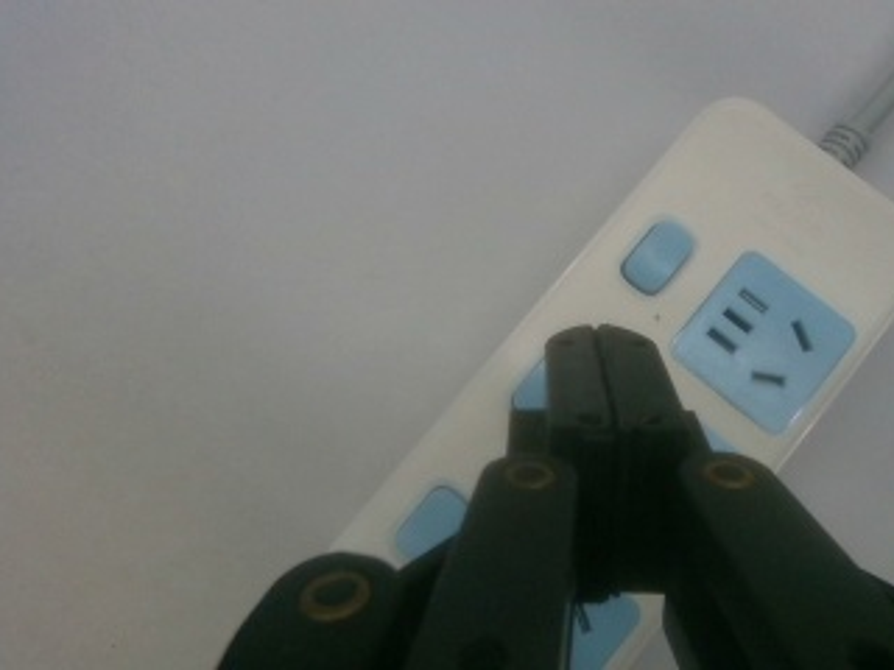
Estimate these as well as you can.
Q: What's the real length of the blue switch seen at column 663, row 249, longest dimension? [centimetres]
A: 2.0
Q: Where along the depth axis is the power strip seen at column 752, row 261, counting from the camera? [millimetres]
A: 152
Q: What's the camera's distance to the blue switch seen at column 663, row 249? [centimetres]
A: 15.2
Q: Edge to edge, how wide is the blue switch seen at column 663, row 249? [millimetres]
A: 11
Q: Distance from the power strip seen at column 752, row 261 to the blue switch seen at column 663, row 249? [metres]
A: 0.023
